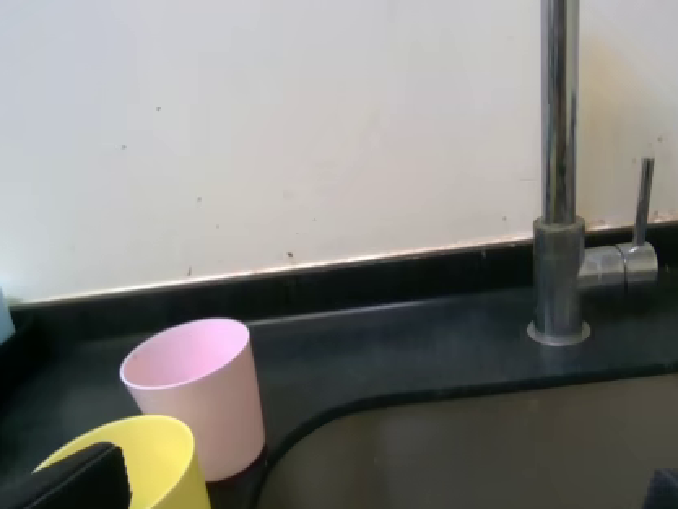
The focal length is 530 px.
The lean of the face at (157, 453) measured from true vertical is 20°.
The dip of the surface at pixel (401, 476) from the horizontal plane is 83°.
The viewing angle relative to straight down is 69°.
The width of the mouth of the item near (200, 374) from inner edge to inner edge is 0.07 m.
